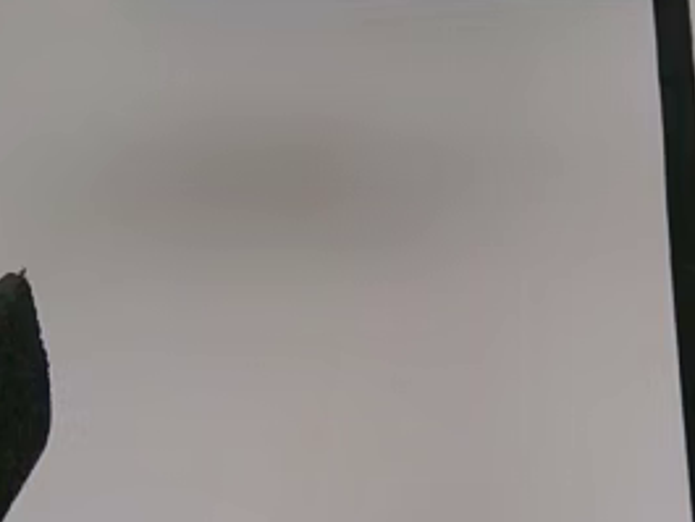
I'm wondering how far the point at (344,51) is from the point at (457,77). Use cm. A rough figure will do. 6 centimeters
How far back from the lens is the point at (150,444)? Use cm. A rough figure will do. 45 centimeters
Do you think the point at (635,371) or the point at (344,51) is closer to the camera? the point at (635,371)
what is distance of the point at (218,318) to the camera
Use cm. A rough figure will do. 47 centimeters
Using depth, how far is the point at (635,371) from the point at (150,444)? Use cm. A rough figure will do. 21 centimeters
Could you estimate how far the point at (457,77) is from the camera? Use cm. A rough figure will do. 51 centimeters
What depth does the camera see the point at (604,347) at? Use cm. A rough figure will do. 45 centimeters
